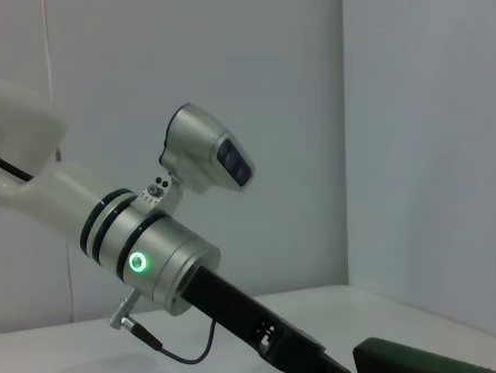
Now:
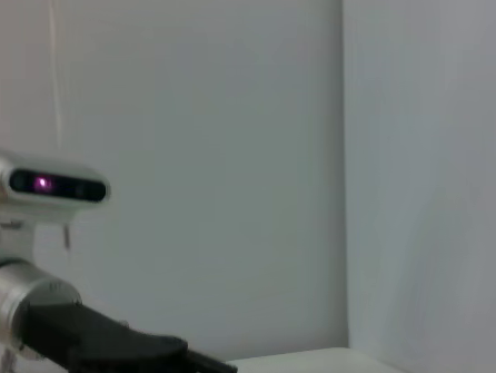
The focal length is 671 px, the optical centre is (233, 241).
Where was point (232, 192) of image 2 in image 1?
[228, 128]
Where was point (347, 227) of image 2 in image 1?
[345, 163]
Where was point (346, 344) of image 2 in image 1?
[347, 281]
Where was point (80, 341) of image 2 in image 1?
moved
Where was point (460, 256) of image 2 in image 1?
[465, 184]
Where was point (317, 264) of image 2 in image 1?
[315, 202]
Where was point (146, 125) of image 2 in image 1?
[137, 58]
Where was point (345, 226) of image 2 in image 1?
[343, 162]
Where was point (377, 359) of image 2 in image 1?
[378, 294]
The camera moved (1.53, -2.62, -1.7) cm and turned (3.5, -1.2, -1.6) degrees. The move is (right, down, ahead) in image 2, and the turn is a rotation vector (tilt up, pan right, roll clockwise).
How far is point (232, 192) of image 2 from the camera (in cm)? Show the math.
Same point in image 1: (228, 128)
Lens distortion: small
Without the rotation = (228, 128) rotated by (-3.5, 1.2, 1.6) degrees = (245, 170)
Disparity in y = 170 − 192 = -22 px
Pixels from centre = 170 − 241 = -71 px
Depth = (focal length × move down − pixels from centre × move ahead) / disparity = (671 × (-2.62) − (-71) × (-1.7)) / (-22) = (-1758.02 − 120.7) / (-22) = -1878.72 / (-22) = 85.4 cm
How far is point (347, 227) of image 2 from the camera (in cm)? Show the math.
Same point in image 1: (345, 163)
Lens distortion: small
Without the rotation = (345, 163) rotated by (-3.5, 1.2, 1.6) degrees = (360, 207)
Disparity in y = 207 − 227 = -20 px
Pixels from centre = 207 − 241 = -34 px
Depth = (focal length × move down − pixels from centre × move ahead) / disparity = (671 × (-2.62) − (-34) × (-1.7)) / (-20) = (-1758.02 − 57.8) / (-20) = -1815.82 / (-20) = 90.8 cm
